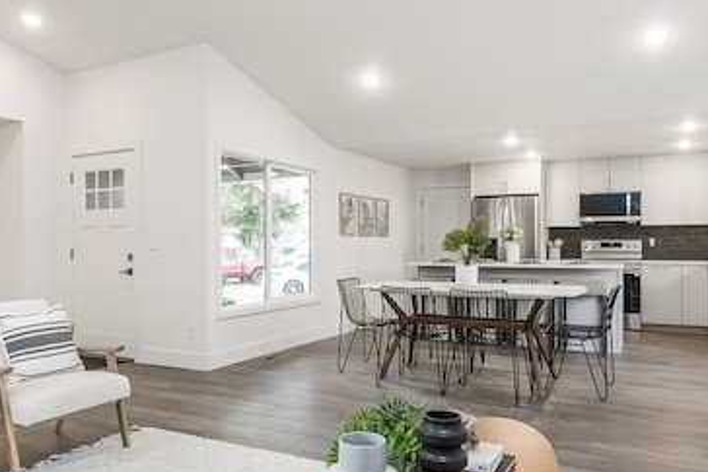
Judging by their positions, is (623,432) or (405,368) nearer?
(623,432)

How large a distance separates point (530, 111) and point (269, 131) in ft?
8.51

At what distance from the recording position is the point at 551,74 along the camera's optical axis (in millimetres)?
5478

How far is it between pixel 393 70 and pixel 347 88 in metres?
0.56

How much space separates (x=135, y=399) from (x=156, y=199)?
2.04 meters

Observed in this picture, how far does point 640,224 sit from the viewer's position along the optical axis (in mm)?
8267

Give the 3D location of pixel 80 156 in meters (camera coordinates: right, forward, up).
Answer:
(-2.74, 6.14, 0.79)

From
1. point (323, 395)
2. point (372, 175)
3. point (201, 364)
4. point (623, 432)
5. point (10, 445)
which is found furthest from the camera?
point (372, 175)

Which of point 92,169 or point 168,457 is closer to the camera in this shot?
point 168,457

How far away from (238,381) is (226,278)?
1.22 meters

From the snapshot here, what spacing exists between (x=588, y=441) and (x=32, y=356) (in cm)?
303

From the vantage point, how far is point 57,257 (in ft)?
20.0

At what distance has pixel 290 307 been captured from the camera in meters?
6.57

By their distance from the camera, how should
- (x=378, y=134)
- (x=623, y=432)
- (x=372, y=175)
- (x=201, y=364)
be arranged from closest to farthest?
(x=623, y=432) < (x=201, y=364) < (x=378, y=134) < (x=372, y=175)

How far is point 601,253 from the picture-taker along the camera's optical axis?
8.38m

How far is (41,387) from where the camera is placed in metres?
2.98

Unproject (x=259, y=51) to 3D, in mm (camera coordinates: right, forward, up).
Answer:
(-859, 5628, 1659)

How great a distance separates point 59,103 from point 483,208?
214 inches

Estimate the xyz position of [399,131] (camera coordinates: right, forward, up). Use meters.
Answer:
(0.49, 6.89, 1.15)

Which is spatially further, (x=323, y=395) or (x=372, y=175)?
(x=372, y=175)

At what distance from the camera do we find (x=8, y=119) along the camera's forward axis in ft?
18.6

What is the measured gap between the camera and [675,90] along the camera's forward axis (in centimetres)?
546

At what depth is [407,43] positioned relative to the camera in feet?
17.4
